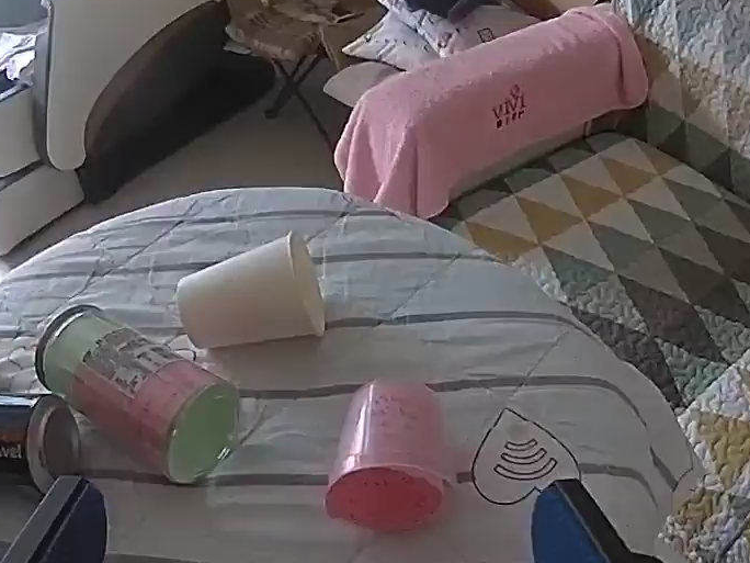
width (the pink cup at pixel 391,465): 5.9 centimeters
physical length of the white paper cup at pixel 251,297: 9.5 centimeters
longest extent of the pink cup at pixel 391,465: 8.4 centimeters
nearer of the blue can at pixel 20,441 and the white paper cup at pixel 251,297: the blue can
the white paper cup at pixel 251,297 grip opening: 5.9 centimeters
